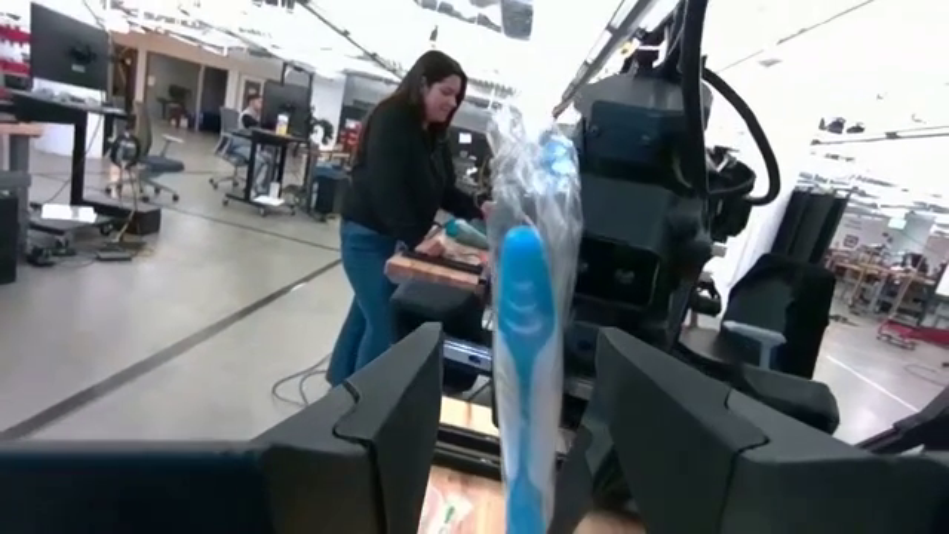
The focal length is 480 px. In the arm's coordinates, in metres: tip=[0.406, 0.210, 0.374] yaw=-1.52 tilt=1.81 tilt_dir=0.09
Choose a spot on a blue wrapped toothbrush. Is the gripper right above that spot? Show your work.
Blue wrapped toothbrush: pixel (522, 356)
Where the gripper would land: (507, 434)
Error right in the picture ≈ -0.002 m
Error up in the picture ≈ -0.014 m, after correcting for the viewing angle (in raw pixels, the point is above the landing spot)
Picture right, in the arm's axes = (cos(yaw), sin(yaw)) = (cos(-1.52), sin(-1.52)) = (0.051, -0.999)
Picture up, in the arm's axes = (-sin(yaw), cos(yaw)) = (0.999, 0.051)
Move = error right × picture right + error up × picture up = -0.002 × (0.051, -0.999) + (-0.014) × (0.999, 0.051) = (-0.014, 0.001) m
Target = tip + move = (0.406, 0.210) + (-0.014, 0.001) = (0.392, 0.211) m
Length of the move = √((-0.014)² + 0.001²) = 0.014 m
Lined up (within 0.02 m)? 0.014 < 0.02, so yes
